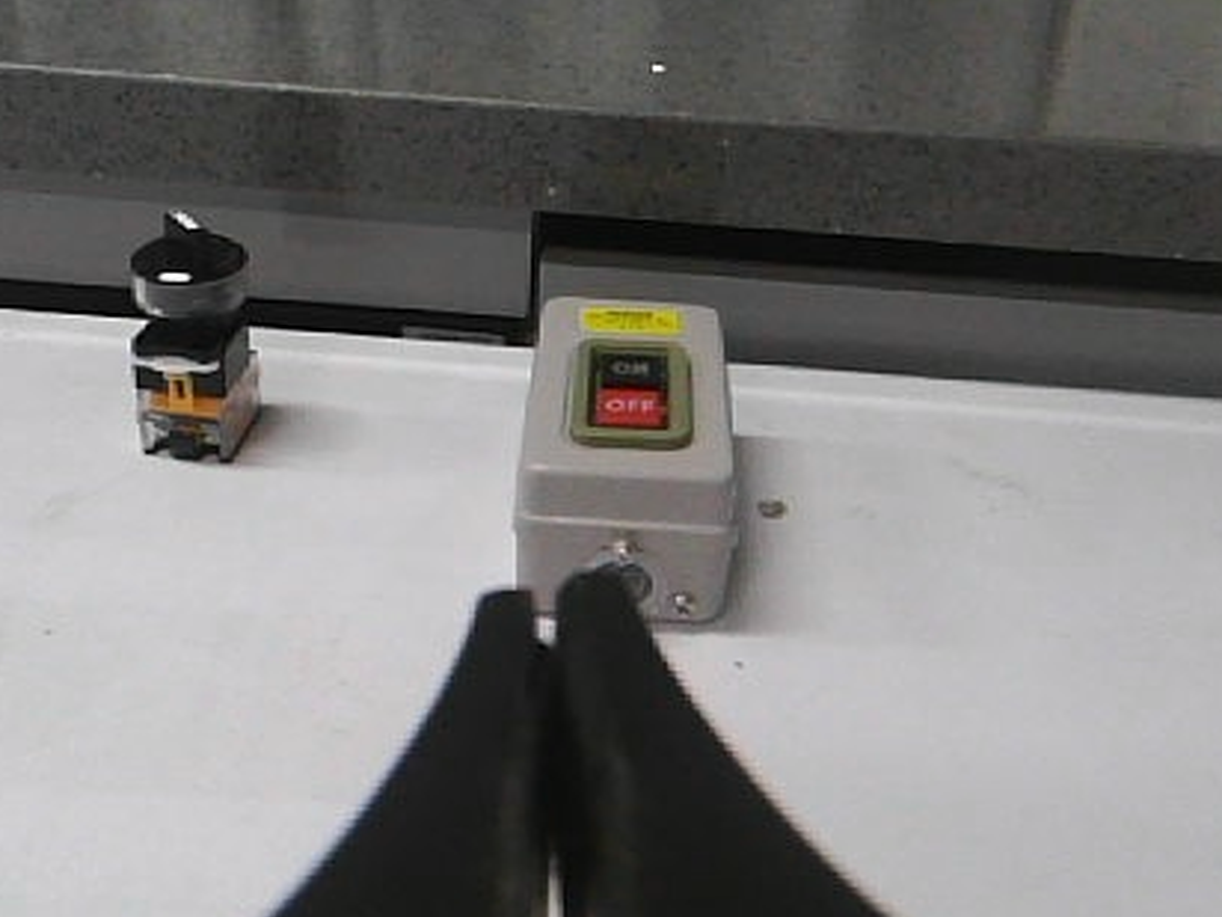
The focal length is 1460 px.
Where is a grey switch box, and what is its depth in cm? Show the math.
Pixel: (624, 476)
Opposite edges: (522, 451), (732, 467)
Size in the image = sqrt((732 - 522)^2 + (467 - 451)^2) = 211 px
True size ≈ 5.5 cm
Depth = focal length * true size / size in the image = 1460 * 5.5 / 211 = 38.1 cm
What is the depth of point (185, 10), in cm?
57.3
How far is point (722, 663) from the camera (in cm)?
38.8
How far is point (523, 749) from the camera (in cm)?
8.6
